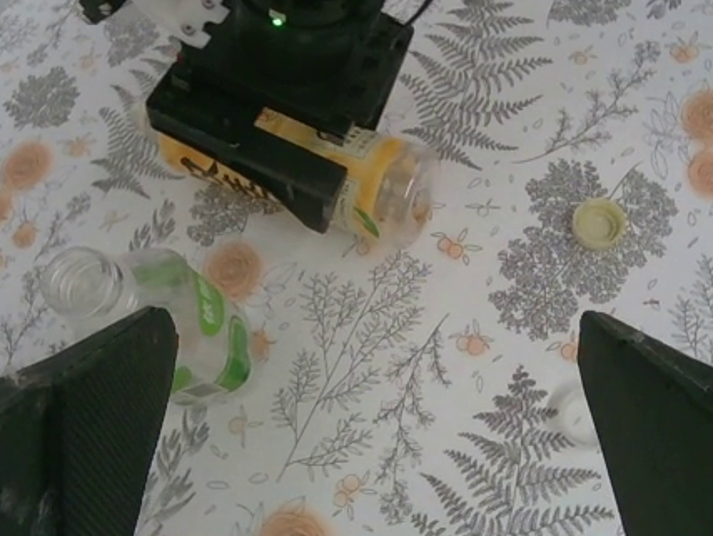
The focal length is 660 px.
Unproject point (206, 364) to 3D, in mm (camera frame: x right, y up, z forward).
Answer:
(-75, -48, 330)

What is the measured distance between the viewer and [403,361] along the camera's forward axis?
39.2 centimetres

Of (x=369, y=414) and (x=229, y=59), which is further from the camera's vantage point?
(x=369, y=414)

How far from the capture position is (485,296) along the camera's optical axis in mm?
396

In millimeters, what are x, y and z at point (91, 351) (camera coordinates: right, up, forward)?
(-46, -14, 114)

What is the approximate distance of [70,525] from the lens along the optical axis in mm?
101

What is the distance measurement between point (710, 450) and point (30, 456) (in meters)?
0.095

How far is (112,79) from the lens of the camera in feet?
1.661

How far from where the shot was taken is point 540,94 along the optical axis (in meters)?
0.435

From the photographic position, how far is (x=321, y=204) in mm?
349

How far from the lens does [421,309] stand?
0.400m

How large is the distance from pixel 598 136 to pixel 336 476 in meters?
0.268

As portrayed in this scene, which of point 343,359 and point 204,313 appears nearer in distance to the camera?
point 204,313

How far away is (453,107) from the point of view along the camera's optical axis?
1.455 ft

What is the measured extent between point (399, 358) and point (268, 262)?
0.108 m

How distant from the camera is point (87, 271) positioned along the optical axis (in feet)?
0.882

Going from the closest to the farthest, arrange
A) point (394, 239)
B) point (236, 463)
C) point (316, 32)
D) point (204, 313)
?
point (316, 32)
point (204, 313)
point (236, 463)
point (394, 239)

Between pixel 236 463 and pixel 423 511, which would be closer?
pixel 423 511

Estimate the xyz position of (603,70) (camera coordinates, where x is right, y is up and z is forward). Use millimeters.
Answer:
(167, 133, 433)

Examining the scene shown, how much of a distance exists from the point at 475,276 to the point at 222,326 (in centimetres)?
15.5

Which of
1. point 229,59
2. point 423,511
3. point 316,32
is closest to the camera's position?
point 316,32

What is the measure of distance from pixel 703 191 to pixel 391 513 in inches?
10.51

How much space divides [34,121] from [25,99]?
0.024 m
